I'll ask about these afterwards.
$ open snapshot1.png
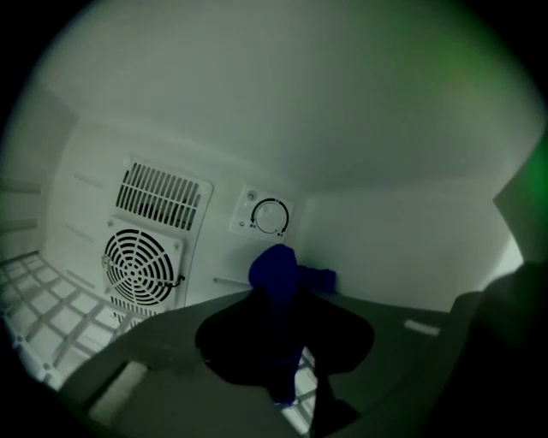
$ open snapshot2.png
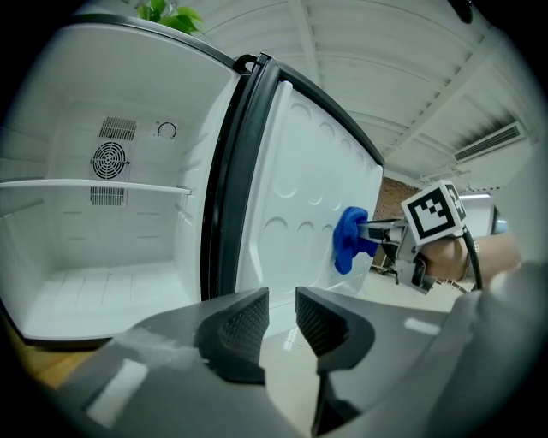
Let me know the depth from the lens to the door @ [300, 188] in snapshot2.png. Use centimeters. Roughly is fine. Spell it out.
twenty centimetres

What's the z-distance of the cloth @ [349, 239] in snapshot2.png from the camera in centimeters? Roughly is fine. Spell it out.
twenty-five centimetres

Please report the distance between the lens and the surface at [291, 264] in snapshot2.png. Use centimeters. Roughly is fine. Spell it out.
twenty-three centimetres

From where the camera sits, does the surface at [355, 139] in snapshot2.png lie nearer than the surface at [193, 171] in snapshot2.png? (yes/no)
no

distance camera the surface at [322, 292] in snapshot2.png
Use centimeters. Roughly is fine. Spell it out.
seven centimetres

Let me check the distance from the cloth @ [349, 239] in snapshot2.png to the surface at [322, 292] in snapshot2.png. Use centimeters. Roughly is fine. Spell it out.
twenty-one centimetres

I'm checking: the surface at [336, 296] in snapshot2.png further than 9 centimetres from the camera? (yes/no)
no

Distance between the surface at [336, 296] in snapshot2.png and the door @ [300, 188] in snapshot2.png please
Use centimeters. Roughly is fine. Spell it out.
sixteen centimetres

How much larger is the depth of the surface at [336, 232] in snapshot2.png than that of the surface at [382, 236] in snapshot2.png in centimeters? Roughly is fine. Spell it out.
seven centimetres

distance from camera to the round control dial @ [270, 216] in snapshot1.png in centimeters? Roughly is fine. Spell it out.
fifteen centimetres

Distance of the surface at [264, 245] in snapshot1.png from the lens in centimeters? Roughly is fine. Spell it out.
fifteen centimetres

